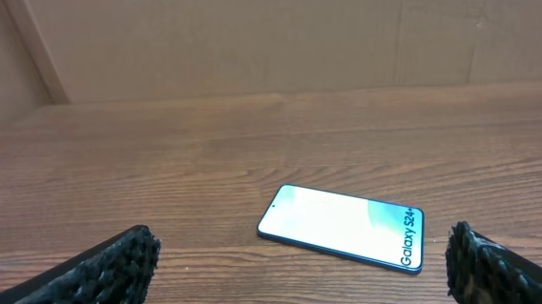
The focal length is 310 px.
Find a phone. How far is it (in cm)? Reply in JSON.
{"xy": [359, 229], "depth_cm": 29.9}
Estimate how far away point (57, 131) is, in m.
0.537
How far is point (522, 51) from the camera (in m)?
0.583
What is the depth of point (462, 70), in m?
0.600
